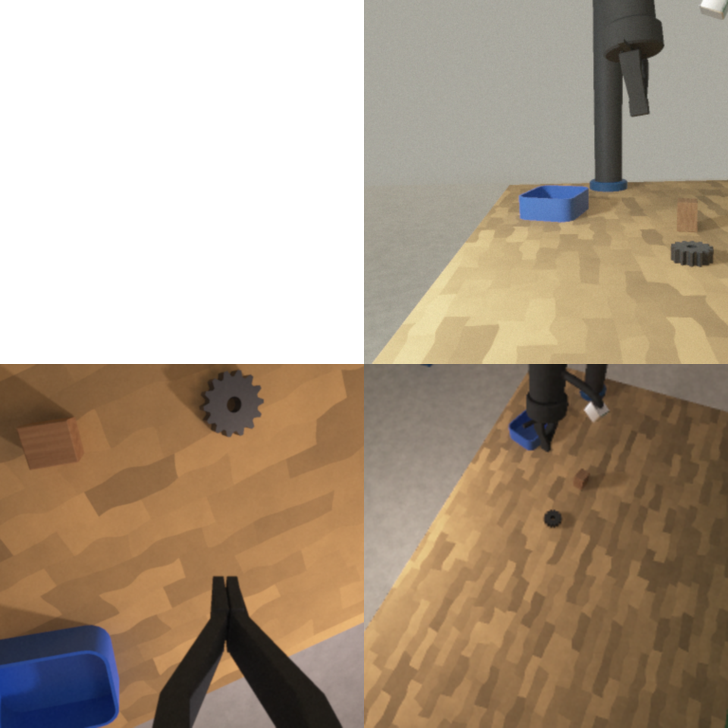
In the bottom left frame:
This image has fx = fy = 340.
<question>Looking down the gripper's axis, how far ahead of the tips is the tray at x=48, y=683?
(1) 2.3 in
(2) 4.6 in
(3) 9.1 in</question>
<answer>(2) 4.6 in</answer>
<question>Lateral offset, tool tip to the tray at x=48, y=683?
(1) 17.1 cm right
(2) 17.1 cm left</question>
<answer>(2) 17.1 cm left</answer>
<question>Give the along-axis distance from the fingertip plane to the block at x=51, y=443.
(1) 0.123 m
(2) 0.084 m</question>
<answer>(1) 0.123 m</answer>
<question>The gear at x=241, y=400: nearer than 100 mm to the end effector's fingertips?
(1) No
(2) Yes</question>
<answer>(1) No</answer>
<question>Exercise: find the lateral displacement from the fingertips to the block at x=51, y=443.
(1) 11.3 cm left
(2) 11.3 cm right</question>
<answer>(1) 11.3 cm left</answer>
